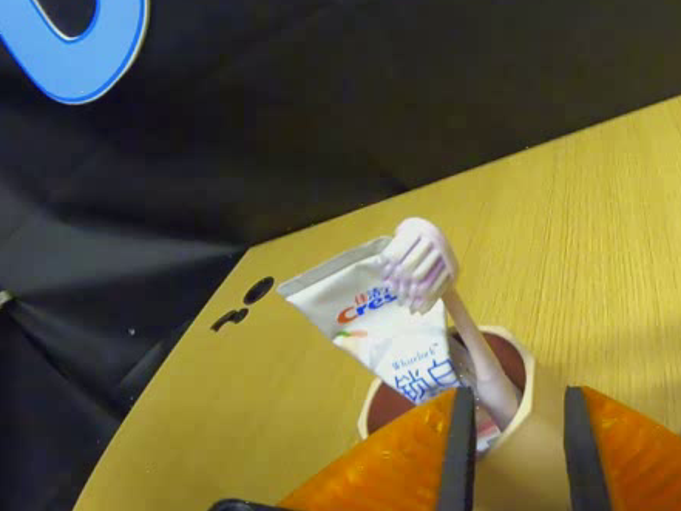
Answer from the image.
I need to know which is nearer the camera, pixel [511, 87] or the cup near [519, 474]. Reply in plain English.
The cup near [519, 474] is closest.
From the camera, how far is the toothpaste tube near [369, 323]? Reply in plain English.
6.8 inches from the camera.
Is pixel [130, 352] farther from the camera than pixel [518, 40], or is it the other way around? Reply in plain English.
Pixel [130, 352], I'd say.
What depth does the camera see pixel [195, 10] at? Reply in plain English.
16.1 inches or so.
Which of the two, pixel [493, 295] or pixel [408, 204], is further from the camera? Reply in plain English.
That's pixel [408, 204].
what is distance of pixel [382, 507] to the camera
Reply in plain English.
3.7 inches or so.
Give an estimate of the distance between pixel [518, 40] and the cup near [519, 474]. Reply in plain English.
roughly 14.5 inches
